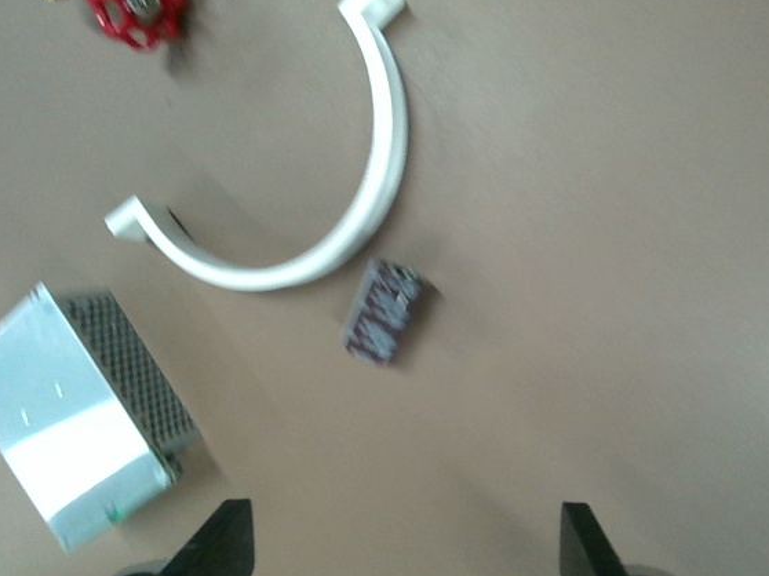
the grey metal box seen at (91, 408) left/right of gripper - Left.
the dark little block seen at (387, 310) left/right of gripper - Left.
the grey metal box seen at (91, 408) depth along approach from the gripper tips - 13 cm.
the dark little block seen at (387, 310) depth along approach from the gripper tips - 10 cm.
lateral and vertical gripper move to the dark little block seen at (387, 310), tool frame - Left by 2 cm, up by 6 cm.
